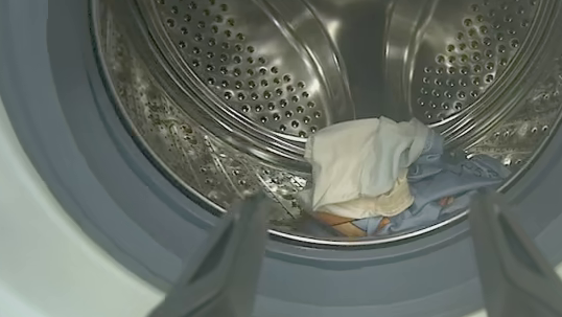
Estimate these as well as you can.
| distant one of point (x=437, y=12), point (x=304, y=121) | point (x=304, y=121) |
| camera depth of point (x=276, y=14) | 0.560 metres |
| distant one of point (x=430, y=311), point (x=239, y=135) | point (x=239, y=135) |
| point (x=235, y=80) depth value | 0.618 metres |
| depth reading for point (x=159, y=75) | 0.607 metres |
| point (x=304, y=121) distance from point (x=276, y=14) | 0.135 metres |
